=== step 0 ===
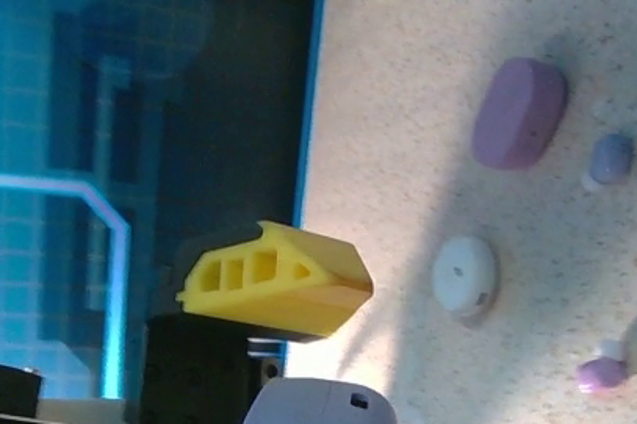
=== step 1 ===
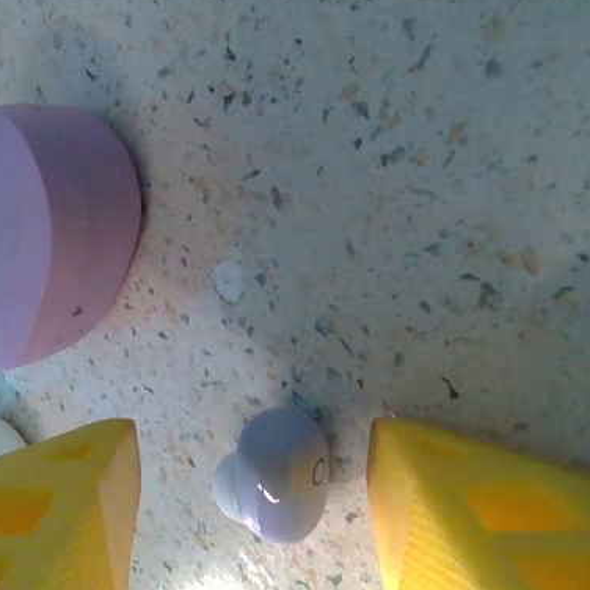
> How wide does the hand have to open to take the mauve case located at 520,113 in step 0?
approx. 1.7 inches
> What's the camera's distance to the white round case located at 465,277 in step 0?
approx. 14.1 inches
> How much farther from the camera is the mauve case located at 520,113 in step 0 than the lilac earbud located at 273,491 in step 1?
8.5 inches
